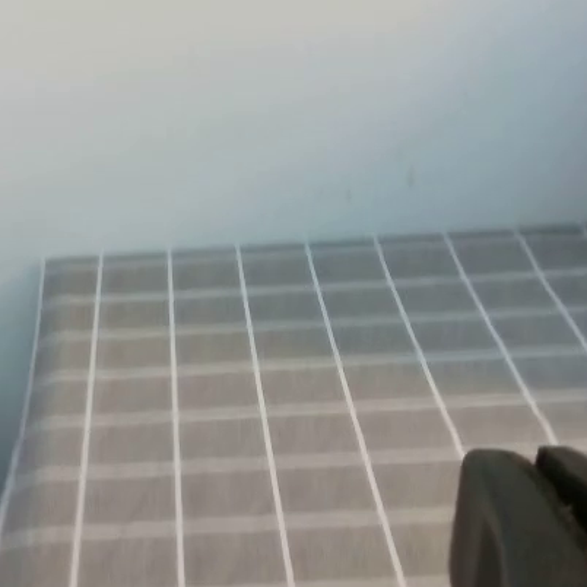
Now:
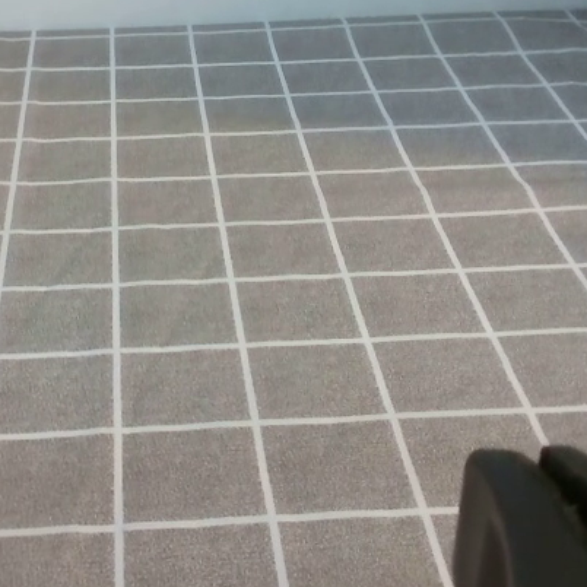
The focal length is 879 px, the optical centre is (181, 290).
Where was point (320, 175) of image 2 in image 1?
[359, 412]
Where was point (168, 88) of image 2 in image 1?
[221, 316]
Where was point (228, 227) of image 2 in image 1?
[278, 467]
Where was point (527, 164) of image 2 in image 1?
[546, 399]
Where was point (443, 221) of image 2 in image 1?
hidden
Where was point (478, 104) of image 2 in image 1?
[500, 331]
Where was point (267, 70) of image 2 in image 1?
[309, 296]
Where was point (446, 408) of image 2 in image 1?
out of view
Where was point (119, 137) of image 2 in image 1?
[178, 373]
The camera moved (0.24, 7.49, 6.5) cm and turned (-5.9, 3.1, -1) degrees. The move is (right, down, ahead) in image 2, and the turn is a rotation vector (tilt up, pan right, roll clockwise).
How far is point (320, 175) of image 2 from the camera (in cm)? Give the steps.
Match in image 1: (359, 412)
Lens distortion: small
Corrected for the turn = (359, 412) rotated by (5.9, -3.1, 1) degrees = (307, 323)
Parallax in y = 323 - 175 = 148 px
Pixels from centre = 323 - 290 = 33 px
Depth = (focal length * move down - pixels from centre * move ahead) / parallax = (879 * 7.49 - 33 * 6.5) / 148 = (6583.71 - 214.5) / 148 = 6369.21 / 148 = 43.0 cm
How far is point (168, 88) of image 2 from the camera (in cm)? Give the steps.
Match in image 1: (221, 316)
Lens distortion: small
Corrected for the turn = (221, 316) rotated by (5.9, -3.1, 1) degrees = (174, 226)
Parallax in y = 226 - 88 = 138 px
Pixels from centre = 226 - 290 = -64 px
Depth = (focal length * move down - pixels from centre * move ahead) / parallax = (879 * 7.49 - (-64) * 6.5) / 138 = (6583.71 - (-416)) / 138 = 6999.71 / 138 = 50.7 cm
